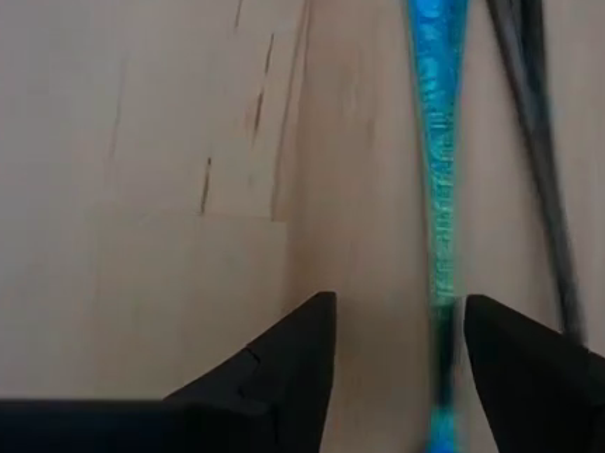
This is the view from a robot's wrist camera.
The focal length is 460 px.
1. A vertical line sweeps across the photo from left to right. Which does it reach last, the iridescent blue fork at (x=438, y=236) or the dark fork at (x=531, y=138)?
the dark fork
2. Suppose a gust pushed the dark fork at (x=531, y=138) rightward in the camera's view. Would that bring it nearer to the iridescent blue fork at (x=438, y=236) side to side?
no
